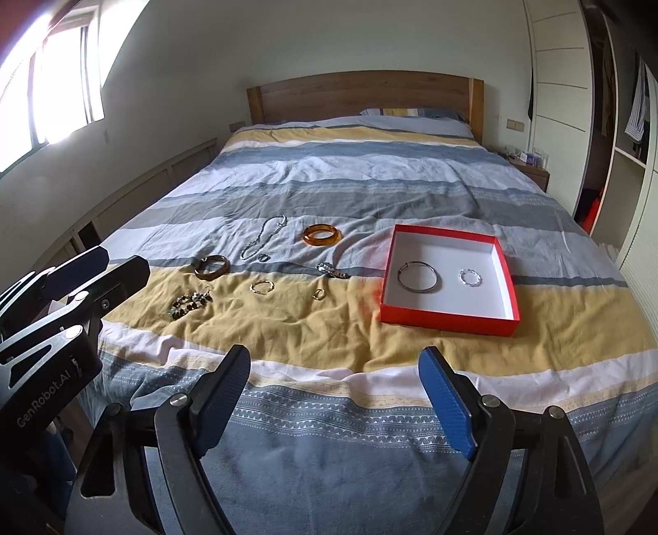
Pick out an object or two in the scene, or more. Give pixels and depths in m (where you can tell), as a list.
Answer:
- bed (329, 172): 0.859 m
- silver bangle (419, 276)
- small ring (469, 277)

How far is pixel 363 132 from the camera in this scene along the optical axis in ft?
4.423

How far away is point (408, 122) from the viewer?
140.1 centimetres

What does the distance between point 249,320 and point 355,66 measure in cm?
198.0

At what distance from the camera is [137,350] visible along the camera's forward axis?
31.8cm

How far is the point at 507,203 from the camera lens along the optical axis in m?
0.591

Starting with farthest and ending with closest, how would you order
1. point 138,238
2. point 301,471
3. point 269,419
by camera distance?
point 138,238 → point 269,419 → point 301,471

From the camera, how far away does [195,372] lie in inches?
10.66

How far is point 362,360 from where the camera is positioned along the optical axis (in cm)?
30.9

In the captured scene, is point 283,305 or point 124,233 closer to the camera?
point 283,305

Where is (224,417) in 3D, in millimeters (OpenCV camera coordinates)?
(-42, 52, 79)

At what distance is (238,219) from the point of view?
635mm

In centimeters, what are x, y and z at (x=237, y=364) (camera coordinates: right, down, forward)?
(-4.2, 3.6, 9.9)

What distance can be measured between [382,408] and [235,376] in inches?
7.76

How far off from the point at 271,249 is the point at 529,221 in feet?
2.126

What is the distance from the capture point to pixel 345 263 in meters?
0.457

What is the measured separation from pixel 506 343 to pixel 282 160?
1135 mm

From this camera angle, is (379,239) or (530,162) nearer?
(379,239)
